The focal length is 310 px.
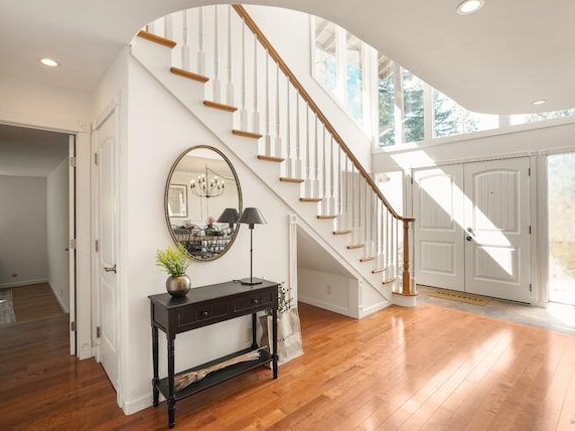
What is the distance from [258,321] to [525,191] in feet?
13.5

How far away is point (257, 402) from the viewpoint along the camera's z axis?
2.21 m

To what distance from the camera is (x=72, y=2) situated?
1622 millimetres

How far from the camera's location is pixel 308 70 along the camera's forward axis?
5.05 m

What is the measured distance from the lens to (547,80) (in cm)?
274

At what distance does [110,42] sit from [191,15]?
5.95 ft

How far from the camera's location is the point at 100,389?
2.38 metres

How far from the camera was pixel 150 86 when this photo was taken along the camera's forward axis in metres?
2.18

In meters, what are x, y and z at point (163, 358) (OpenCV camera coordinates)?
(-0.91, 1.05, 2.24)

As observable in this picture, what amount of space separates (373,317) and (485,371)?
1407mm

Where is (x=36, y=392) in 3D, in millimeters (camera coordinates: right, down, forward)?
(-1916, 1350, 2333)

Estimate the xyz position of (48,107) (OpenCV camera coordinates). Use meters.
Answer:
(-2.11, -0.96, 2.70)

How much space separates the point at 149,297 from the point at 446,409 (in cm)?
219

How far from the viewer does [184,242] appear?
2358mm

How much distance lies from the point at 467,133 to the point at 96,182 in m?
5.10

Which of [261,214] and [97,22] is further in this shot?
[261,214]

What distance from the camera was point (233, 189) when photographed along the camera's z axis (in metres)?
2.62

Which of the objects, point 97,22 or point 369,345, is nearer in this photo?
point 97,22

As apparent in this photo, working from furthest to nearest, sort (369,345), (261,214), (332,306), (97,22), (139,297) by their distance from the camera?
1. (332,306)
2. (369,345)
3. (261,214)
4. (139,297)
5. (97,22)

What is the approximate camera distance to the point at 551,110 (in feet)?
11.5

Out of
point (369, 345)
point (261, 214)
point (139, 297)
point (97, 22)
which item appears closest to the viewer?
point (97, 22)

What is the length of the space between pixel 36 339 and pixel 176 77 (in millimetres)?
3244
